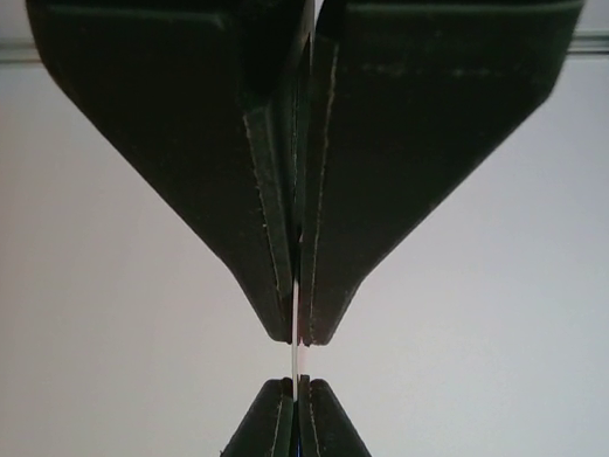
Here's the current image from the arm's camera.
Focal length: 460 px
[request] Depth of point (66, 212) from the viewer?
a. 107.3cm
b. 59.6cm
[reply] b
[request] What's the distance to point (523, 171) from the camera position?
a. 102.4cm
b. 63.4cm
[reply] b
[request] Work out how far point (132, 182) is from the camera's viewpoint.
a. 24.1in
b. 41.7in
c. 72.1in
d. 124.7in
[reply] a
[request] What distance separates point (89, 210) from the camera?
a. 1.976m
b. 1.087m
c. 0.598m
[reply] c
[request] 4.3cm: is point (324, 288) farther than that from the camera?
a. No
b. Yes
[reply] b
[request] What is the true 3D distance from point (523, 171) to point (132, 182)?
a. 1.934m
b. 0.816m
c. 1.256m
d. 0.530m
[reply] d
